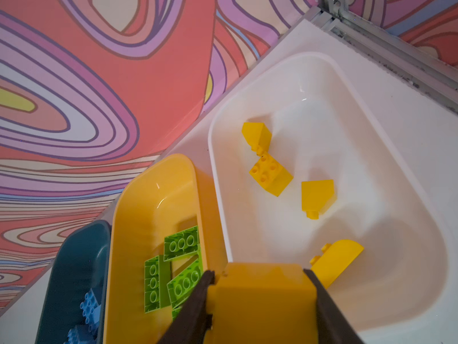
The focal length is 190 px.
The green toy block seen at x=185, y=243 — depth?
Depth: 0.266 m.
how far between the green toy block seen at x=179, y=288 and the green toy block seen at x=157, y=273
~0.043 m
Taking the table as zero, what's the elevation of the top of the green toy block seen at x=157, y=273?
It reaches 0.022 m.
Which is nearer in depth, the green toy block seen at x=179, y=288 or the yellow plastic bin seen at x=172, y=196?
The closer one is the green toy block.
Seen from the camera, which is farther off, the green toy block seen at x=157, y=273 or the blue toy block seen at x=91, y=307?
Farther: the blue toy block
